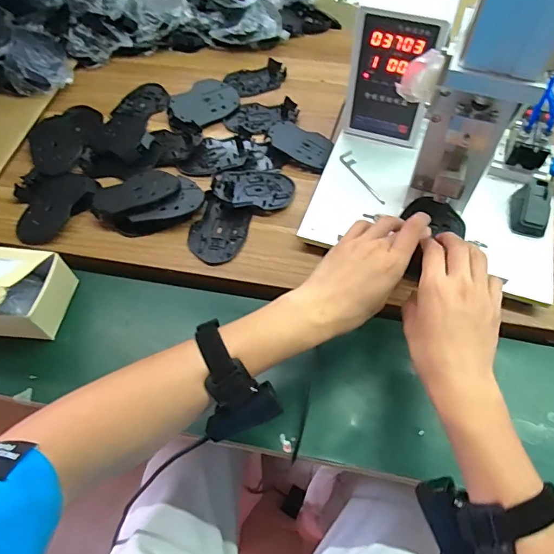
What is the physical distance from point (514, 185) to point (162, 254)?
0.468 meters

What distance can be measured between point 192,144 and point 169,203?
0.122 meters

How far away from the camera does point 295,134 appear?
2.126 ft

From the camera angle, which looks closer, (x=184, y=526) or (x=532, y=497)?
(x=532, y=497)

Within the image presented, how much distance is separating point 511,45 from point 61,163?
0.582m

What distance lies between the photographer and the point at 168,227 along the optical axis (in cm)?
57.8

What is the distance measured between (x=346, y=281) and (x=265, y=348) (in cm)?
9.8

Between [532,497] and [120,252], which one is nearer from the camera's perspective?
[532,497]

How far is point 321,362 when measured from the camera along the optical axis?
486 millimetres

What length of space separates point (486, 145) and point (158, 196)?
395 mm

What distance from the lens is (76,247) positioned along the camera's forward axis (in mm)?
553

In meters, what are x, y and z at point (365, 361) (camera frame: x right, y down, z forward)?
(0.101, 0.096, 0.486)

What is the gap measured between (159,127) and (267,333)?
44.6 centimetres

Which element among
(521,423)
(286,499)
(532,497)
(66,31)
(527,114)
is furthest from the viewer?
(286,499)

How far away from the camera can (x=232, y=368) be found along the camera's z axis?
1.185 ft

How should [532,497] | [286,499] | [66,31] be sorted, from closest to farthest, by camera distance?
[532,497] < [66,31] < [286,499]

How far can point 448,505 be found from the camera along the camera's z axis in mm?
347

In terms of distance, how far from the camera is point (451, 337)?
0.360 meters

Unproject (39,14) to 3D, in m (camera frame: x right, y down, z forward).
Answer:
(-0.393, -0.434, 0.721)

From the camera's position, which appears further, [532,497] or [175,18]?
[175,18]

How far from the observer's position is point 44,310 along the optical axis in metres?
0.500

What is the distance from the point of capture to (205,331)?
15.43 inches

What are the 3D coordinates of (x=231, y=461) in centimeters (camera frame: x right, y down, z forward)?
(-6.3, 25.3, 59.2)
